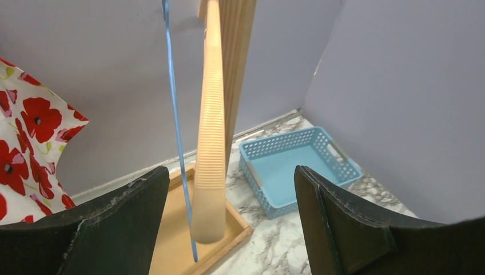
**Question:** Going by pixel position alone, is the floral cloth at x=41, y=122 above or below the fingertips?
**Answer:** Above.

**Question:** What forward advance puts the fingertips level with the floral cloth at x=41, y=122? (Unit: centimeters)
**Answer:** 17.7 cm.

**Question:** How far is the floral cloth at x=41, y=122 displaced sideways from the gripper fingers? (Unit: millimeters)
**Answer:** Left: 297 mm.

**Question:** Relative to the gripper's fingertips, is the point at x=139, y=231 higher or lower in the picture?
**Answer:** Lower.

